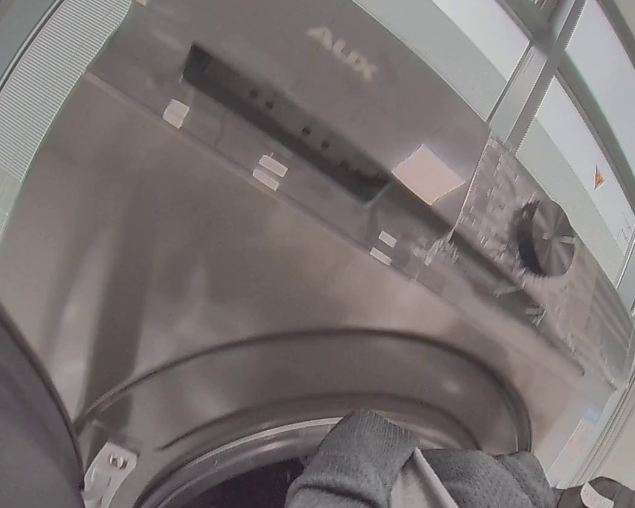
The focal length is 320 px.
Of the spot at pixel (x=501, y=317) and the spot at pixel (x=307, y=176), the more remote from the camera is the spot at pixel (x=501, y=317).
In this image, the depth of the spot at pixel (x=518, y=275) is roughly 0.19 metres.
Looking through the camera, the spot at pixel (x=545, y=27) is about 0.98 metres away.
